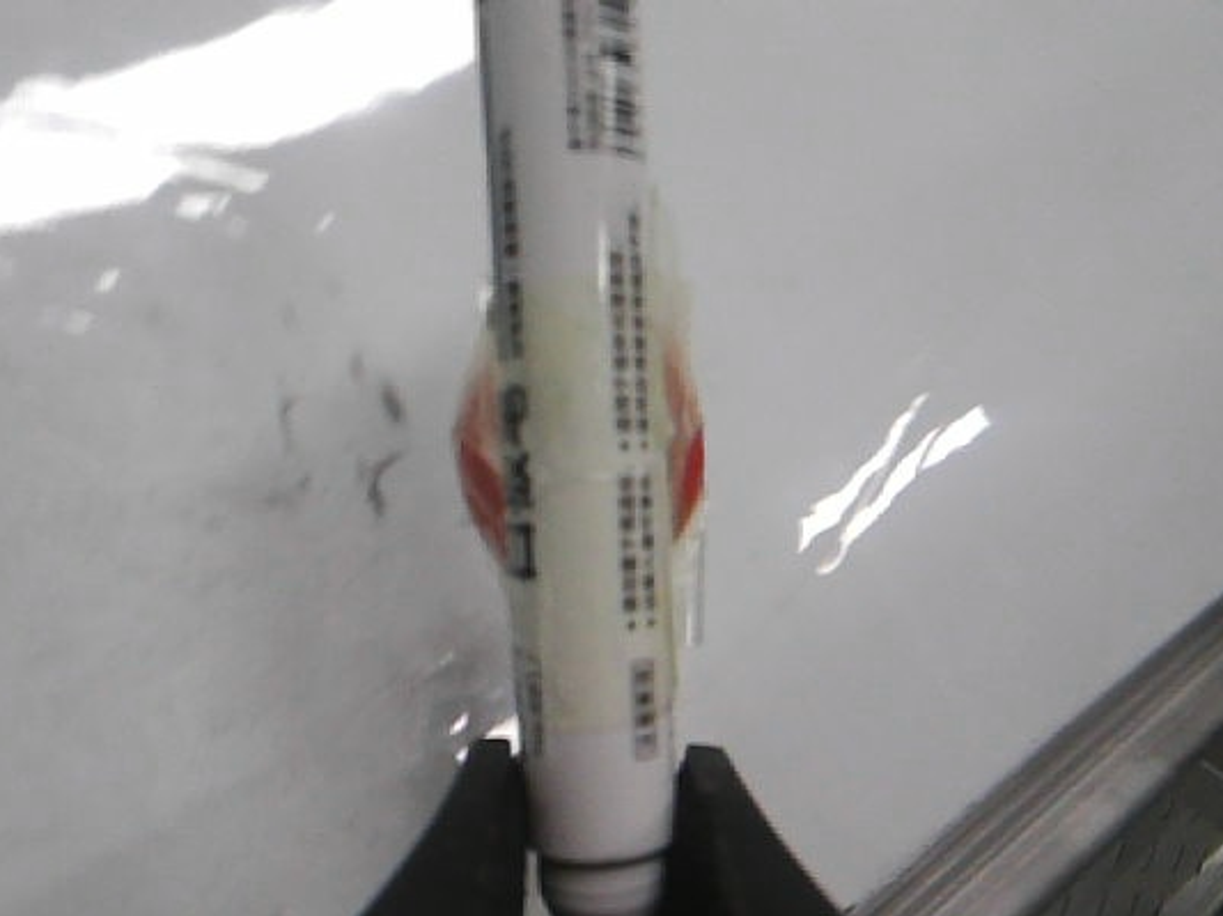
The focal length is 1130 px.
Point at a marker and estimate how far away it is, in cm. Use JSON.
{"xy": [586, 430], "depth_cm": 10.4}
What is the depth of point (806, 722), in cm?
18.9
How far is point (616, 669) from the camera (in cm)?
10.5
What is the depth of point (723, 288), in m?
0.198
